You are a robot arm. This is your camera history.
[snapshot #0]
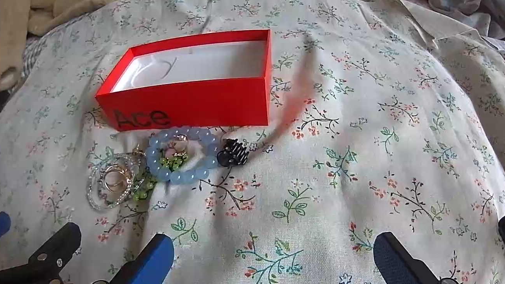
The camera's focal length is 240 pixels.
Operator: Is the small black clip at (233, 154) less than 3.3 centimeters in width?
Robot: Yep
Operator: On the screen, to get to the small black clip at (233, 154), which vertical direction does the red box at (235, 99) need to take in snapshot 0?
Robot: down
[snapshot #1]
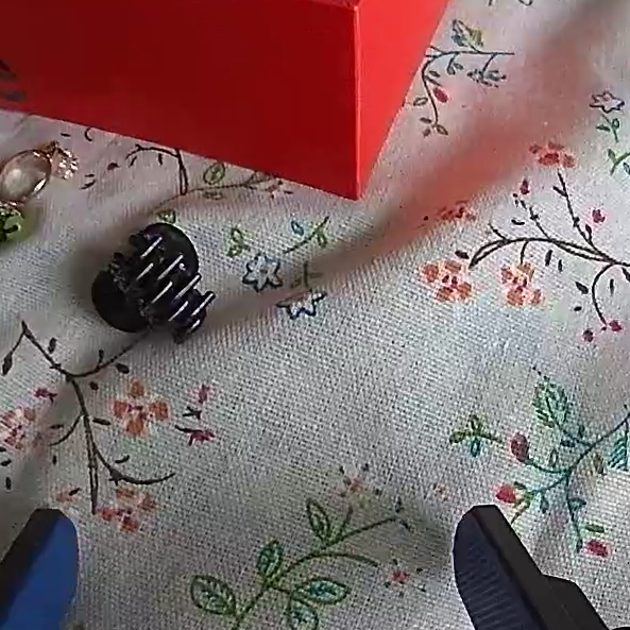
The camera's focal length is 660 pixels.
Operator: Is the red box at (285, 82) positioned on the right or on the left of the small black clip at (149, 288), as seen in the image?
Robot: right
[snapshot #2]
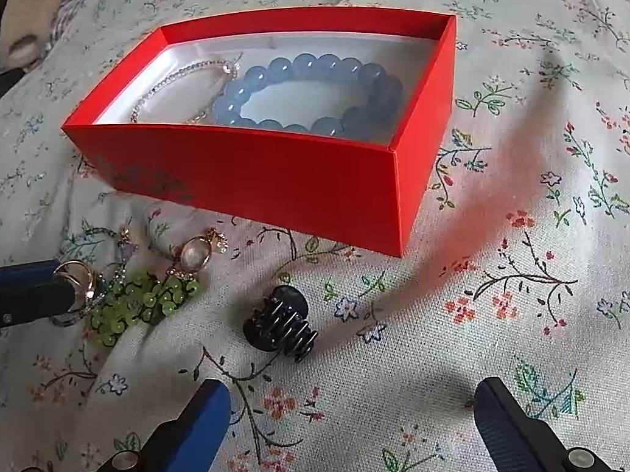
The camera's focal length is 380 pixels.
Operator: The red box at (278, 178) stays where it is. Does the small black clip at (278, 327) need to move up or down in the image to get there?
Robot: up
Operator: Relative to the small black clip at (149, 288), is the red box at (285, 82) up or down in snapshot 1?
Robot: up
